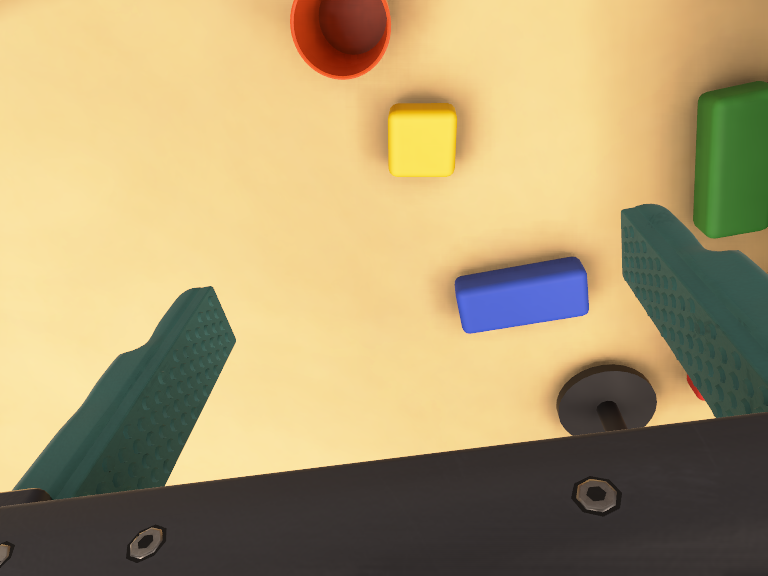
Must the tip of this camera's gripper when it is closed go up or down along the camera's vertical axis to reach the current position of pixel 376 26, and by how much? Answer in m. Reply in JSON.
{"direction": "up", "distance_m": 0.218}

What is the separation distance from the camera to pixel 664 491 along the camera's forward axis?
0.178 ft

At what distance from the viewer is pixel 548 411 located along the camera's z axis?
26.50 inches

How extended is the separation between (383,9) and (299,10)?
8.8cm

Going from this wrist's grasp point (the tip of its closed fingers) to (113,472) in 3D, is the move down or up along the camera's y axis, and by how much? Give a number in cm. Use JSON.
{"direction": "down", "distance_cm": 3.7}

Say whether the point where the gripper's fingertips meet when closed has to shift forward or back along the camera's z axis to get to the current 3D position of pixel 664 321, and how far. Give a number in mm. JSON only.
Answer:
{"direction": "back", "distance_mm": 34}

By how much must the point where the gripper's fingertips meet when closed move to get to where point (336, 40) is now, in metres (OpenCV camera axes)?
(-0.048, -0.209, 0.318)

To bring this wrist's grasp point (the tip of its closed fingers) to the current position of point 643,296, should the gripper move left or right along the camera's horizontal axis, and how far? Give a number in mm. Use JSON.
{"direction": "right", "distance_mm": 54}

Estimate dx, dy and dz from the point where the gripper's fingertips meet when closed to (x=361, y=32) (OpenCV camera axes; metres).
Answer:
(-0.027, -0.214, 0.313)

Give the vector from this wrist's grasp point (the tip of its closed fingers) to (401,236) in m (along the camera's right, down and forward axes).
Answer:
(0.010, -0.051, 0.415)

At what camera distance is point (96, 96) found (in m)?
0.51

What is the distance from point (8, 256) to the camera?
23.88 inches

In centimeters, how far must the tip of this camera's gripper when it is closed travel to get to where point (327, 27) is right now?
38.5

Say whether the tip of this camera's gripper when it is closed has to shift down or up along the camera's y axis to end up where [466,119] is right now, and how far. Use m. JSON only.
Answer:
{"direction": "up", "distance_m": 0.153}

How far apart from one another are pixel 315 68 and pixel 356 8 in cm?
9.2

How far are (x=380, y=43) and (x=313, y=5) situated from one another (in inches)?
2.35

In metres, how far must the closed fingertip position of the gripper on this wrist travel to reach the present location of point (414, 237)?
0.42

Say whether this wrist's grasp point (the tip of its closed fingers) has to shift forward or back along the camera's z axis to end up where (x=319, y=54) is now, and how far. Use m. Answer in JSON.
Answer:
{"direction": "forward", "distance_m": 0.279}

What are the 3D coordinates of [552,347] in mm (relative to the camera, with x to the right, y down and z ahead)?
(192, 68, 626)

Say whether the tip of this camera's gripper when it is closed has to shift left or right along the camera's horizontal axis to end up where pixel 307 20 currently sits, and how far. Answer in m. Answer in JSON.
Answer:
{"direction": "left", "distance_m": 0.067}
